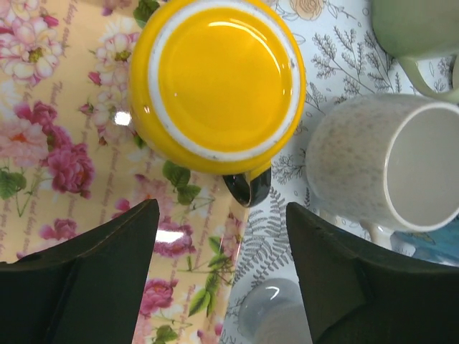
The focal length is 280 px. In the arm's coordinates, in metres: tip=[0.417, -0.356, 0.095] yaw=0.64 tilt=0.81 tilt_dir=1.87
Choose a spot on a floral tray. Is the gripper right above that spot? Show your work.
Floral tray: at (77, 166)
Spot straight below the gripper: (193, 188)
Gap right in the image ≈ -0.078 m
Gap up in the image ≈ 0.019 m
Image right, in the arm's axes = (cos(yaw), sin(yaw)) = (cos(0.64), sin(0.64)) = (0.802, 0.597)
Image up, in the arm's axes = (-sin(yaw), cos(yaw)) = (-0.597, 0.802)
Move = gap right × image right + gap up × image up = -0.078 × (0.802, 0.597) + 0.019 × (-0.597, 0.802) = (-0.074, -0.031) m
Goal = tip + move = (0.417, -0.356) + (-0.074, -0.031) = (0.343, -0.387) m
Length of the move = √((-0.074)² + (-0.031)²) = 0.080 m
Lined up (within 0.02 m)? 0.080 ≥ 0.02, so no
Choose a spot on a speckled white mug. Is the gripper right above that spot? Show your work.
Speckled white mug: at (383, 153)
Spot straight below the gripper: (193, 188)
Gap right in the image ≈ 0.088 m
Gap up in the image ≈ 0.029 m
Image right, in the arm's axes = (cos(yaw), sin(yaw)) = (cos(0.64), sin(0.64)) = (0.802, 0.597)
Image up, in the arm's axes = (-sin(yaw), cos(yaw)) = (-0.597, 0.802)
Move = gap right × image right + gap up × image up = 0.088 × (0.802, 0.597) + 0.029 × (-0.597, 0.802) = (0.053, 0.076) m
Goal = tip + move = (0.417, -0.356) + (0.053, 0.076) = (0.470, -0.280) m
Length of the move = √(0.053² + 0.076²) = 0.093 m
Lined up (within 0.02 m)? 0.093 ≥ 0.02, so no
